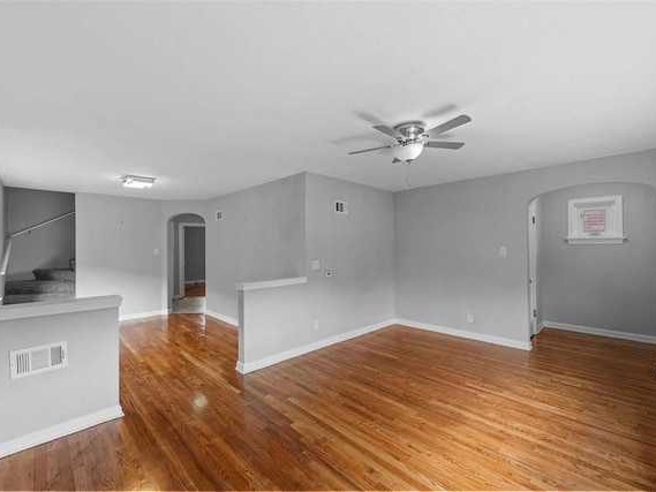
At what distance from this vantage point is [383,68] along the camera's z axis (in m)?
1.78

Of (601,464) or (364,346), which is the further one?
(364,346)

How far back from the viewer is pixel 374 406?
282 cm

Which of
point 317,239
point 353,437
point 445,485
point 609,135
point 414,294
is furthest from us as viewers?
point 414,294

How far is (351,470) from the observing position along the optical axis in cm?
201

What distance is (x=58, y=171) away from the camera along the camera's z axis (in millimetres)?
3866

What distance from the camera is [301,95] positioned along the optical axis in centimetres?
206

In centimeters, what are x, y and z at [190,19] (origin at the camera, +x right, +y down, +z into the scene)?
(-60, -99, 133)

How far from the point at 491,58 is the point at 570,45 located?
1.16 ft

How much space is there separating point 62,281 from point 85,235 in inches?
36.4

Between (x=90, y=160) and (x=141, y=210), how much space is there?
2962mm

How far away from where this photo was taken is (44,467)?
6.54 feet

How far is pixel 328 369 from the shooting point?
3.64 metres

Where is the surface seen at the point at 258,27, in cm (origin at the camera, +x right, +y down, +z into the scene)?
(-31, -99, 140)

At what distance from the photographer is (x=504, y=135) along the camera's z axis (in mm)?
2920

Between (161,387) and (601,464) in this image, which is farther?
(161,387)

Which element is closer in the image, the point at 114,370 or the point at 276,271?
the point at 114,370

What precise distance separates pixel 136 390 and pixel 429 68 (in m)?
3.73

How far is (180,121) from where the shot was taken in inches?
96.3

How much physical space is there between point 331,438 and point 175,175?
375cm

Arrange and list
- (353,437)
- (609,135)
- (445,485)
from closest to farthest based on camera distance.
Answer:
(445,485) → (353,437) → (609,135)

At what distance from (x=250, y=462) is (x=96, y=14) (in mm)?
2590

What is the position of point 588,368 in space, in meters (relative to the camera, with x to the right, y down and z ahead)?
(3.02, 1.42, 3.72)
